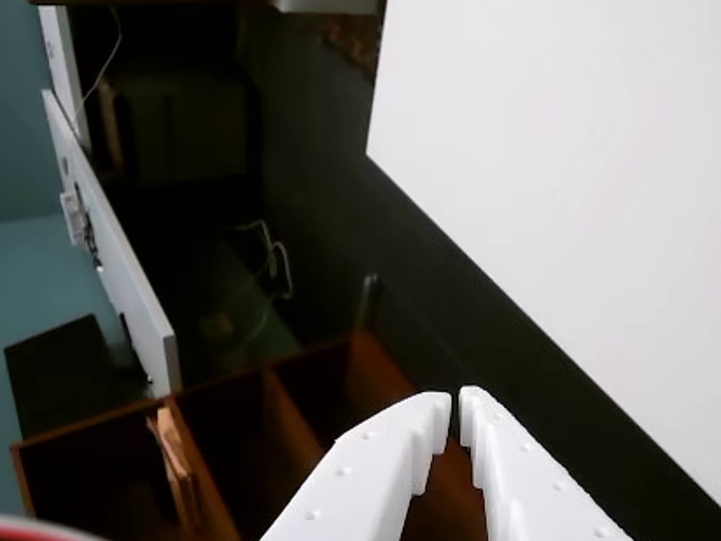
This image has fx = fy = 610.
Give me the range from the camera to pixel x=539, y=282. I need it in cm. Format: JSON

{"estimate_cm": 38.3}

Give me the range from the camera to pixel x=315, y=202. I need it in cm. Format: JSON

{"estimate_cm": 259.2}

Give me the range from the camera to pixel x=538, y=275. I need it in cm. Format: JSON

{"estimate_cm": 38.4}

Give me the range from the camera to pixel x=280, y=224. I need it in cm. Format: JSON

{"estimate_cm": 309.5}

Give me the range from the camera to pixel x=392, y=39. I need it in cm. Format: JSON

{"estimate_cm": 47.8}

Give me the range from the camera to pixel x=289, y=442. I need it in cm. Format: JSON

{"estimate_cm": 196.3}

